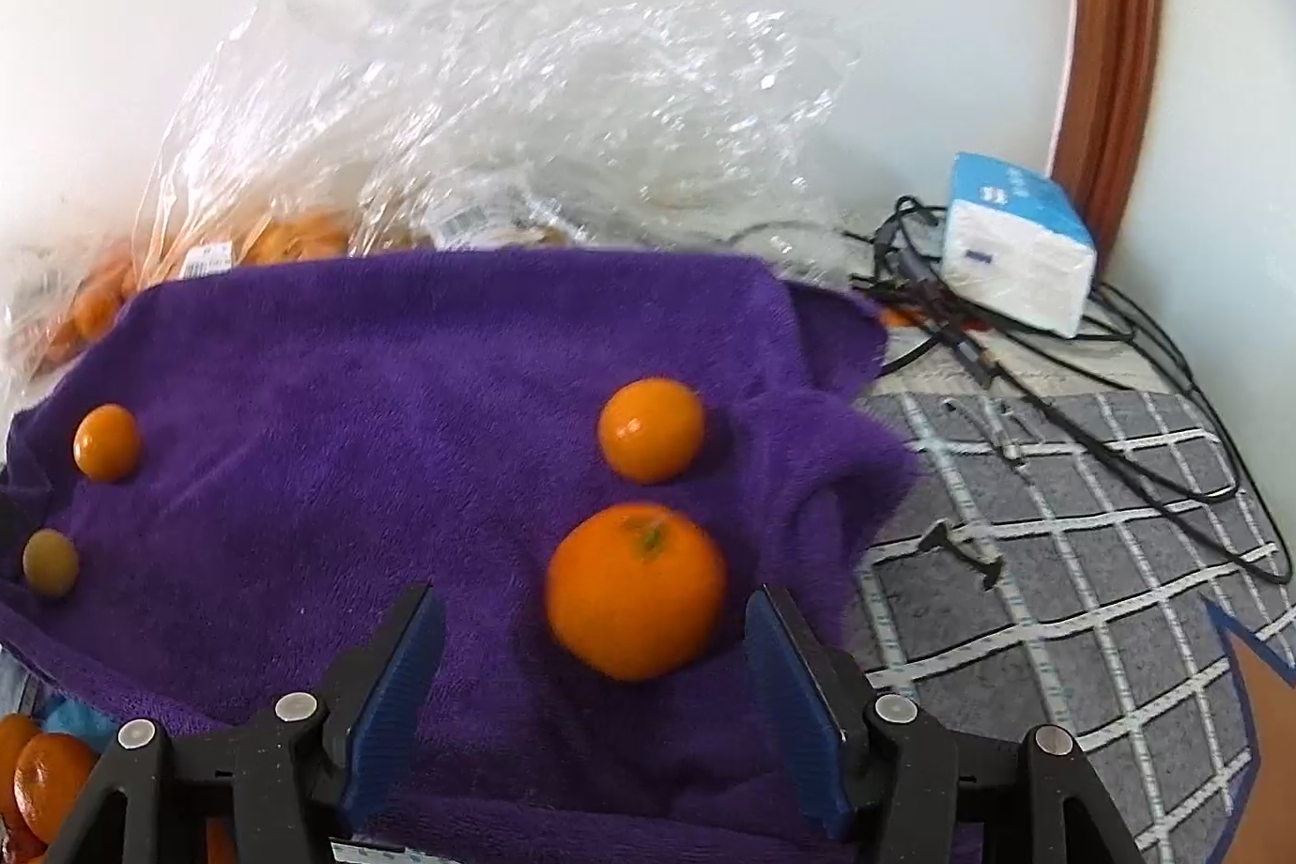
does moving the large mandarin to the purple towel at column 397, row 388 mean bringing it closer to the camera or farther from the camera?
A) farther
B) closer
A
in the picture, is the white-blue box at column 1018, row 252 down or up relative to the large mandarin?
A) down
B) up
B
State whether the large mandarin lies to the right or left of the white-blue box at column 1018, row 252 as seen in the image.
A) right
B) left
B
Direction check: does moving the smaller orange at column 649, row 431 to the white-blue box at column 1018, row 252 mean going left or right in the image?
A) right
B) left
A
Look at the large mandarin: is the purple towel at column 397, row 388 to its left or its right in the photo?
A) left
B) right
A
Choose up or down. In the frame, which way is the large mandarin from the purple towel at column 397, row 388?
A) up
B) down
B
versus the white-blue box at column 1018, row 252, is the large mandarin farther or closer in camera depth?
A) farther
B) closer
B
